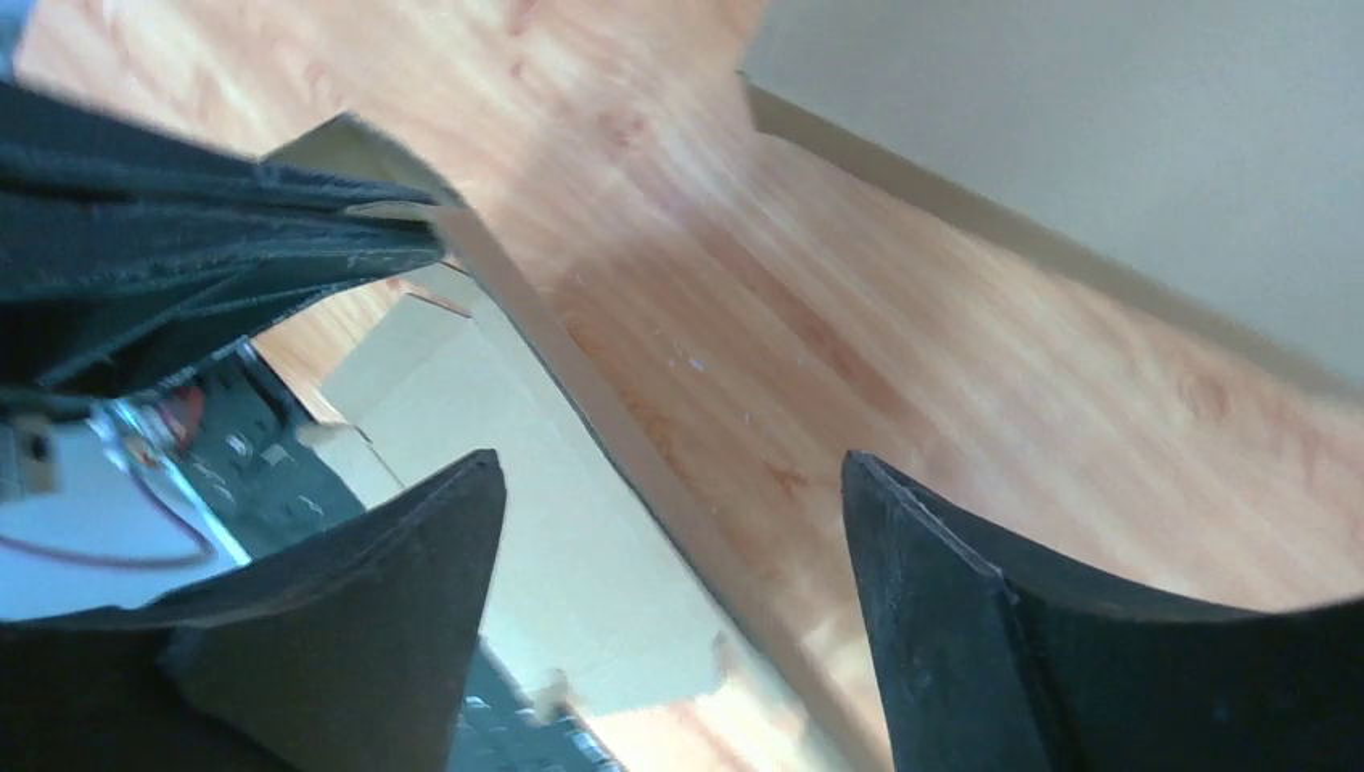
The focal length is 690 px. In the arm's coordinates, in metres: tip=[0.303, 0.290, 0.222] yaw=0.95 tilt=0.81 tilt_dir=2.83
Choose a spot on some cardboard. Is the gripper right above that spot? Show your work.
Cardboard: pixel (1110, 129)
Where the gripper would land: (798, 372)
Offset right in the image ≈ 0.116 m
Offset up in the image ≈ 0.092 m
Image right, in the arm's axes = (cos(yaw), sin(yaw)) = (cos(0.95), sin(0.95)) = (0.582, 0.813)
Image up, in the arm's axes = (-sin(yaw), cos(yaw)) = (-0.813, 0.582)
Move = offset right × image right + offset up × image up = 0.116 × (0.582, 0.813) + 0.092 × (-0.813, 0.582) = (-0.007, 0.148) m
New position = tip + move = (0.303, 0.290) + (-0.007, 0.148) = (0.296, 0.438) m
Length of the move = √((-0.007)² + 0.148²) = 0.148 m
Lined up (within 0.02 m)? 0.148 ≥ 0.02, so no
